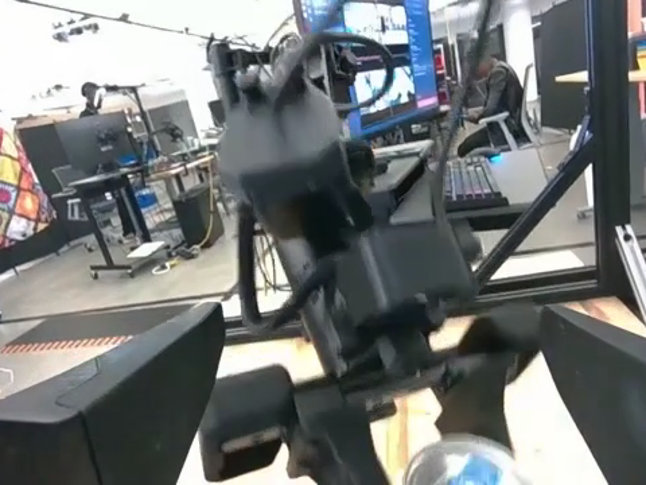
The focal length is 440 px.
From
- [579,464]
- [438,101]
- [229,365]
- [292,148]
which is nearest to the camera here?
[292,148]

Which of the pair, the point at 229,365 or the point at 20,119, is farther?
the point at 20,119

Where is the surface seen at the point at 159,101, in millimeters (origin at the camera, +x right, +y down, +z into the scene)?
(-1803, -1556, 4903)

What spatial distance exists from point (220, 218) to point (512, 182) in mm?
4250

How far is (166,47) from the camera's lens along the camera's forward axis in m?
4.929

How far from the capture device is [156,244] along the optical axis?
179.56 inches

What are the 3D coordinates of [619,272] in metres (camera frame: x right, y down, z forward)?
(0.411, 0.042, 0.580)

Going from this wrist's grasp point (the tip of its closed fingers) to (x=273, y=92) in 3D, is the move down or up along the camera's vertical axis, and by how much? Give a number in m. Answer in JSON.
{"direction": "up", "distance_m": 0.094}

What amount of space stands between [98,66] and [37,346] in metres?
3.247

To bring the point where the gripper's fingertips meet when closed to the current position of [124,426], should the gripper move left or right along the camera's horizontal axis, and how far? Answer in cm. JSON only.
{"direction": "left", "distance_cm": 4.6}

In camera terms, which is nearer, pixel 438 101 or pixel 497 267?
pixel 497 267

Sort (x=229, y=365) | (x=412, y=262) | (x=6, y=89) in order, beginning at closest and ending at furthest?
(x=412, y=262) → (x=229, y=365) → (x=6, y=89)

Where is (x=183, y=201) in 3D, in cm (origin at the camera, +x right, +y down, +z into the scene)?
(-140.2, -41.5, 447.6)

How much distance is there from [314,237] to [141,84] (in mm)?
5402

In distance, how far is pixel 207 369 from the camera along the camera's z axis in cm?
9.7

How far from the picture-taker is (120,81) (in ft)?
16.291

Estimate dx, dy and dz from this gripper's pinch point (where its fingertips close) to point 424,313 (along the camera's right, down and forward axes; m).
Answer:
(0.029, 0.011, 0.078)

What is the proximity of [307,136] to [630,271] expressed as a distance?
545mm

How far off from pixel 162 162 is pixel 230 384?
5039mm

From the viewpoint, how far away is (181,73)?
16.508 feet

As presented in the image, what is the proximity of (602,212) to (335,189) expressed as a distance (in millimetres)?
510

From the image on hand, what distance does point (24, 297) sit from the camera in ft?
14.036

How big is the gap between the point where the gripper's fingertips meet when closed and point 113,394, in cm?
6.4

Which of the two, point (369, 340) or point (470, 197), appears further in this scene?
point (470, 197)

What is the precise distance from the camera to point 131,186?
4418mm

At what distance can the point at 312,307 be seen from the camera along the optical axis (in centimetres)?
22.3

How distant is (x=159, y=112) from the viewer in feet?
16.161
